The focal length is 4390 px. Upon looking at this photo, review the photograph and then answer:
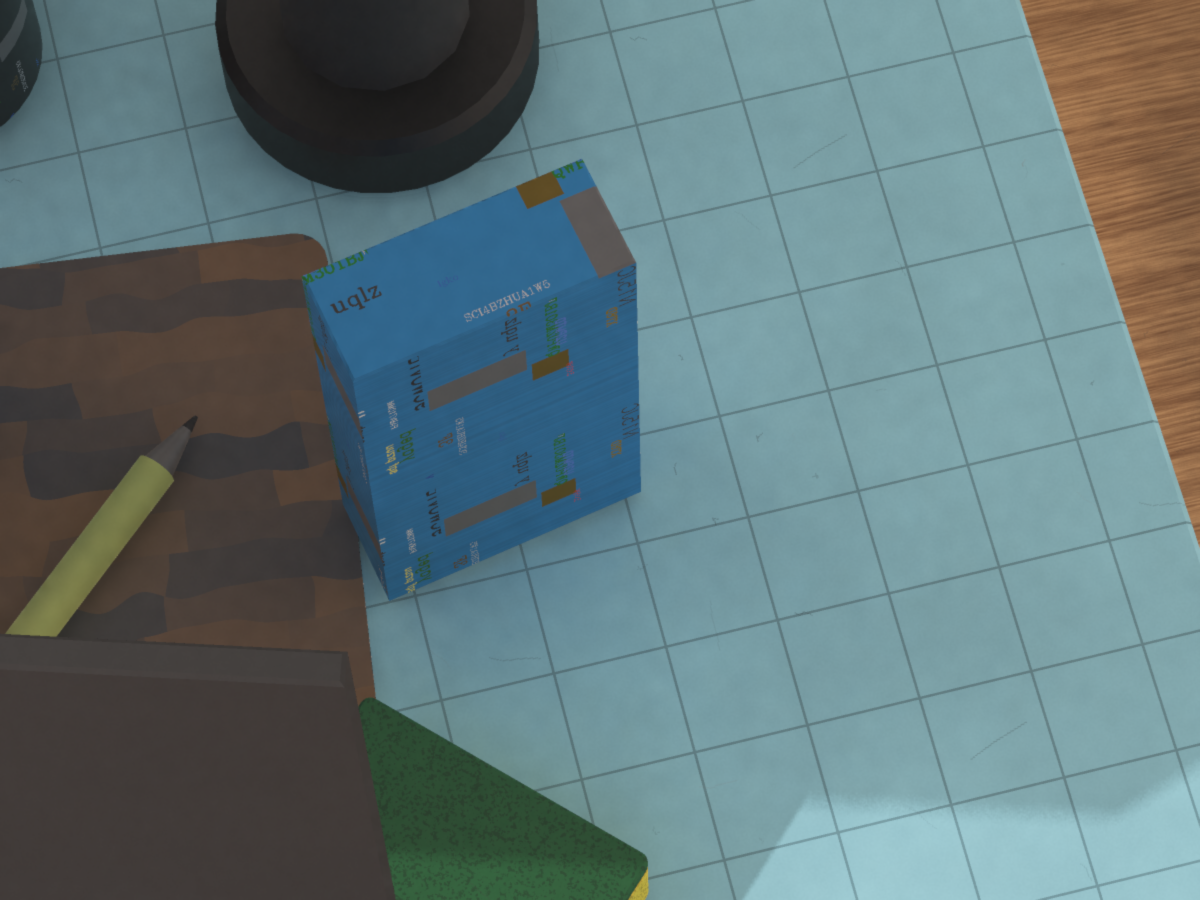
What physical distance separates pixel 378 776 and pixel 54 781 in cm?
38.0

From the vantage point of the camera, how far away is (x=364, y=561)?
143.0 cm

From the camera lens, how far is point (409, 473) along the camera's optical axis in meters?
1.34

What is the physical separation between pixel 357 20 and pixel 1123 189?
45.85 inches

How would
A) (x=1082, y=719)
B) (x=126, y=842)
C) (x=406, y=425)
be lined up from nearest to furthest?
(x=126, y=842)
(x=406, y=425)
(x=1082, y=719)

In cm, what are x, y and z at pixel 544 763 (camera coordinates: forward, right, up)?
(140.2, -1.8, -10.0)

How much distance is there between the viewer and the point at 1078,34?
255.9 centimetres

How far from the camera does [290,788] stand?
0.98m

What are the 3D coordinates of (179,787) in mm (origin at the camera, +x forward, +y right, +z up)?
(988, -95, -76)

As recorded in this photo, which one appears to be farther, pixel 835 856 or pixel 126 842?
pixel 835 856

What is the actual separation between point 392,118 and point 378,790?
0.770 feet

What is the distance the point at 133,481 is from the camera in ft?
4.68

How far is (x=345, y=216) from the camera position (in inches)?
58.29

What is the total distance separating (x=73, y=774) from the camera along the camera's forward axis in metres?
0.98

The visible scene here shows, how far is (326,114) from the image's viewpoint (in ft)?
4.78

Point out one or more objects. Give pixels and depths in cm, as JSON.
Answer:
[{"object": "sponge", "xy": [482, 826], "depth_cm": 135.7}]

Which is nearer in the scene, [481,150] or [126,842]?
[126,842]

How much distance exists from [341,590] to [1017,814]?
229 millimetres
